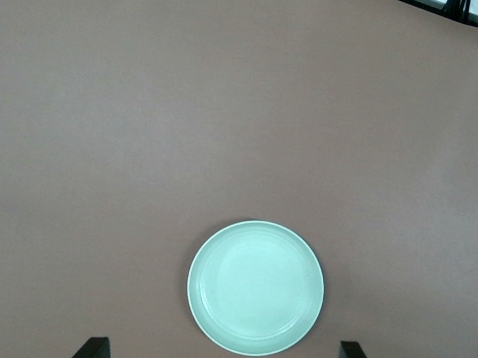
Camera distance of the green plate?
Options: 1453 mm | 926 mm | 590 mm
590 mm
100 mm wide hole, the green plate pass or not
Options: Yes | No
No
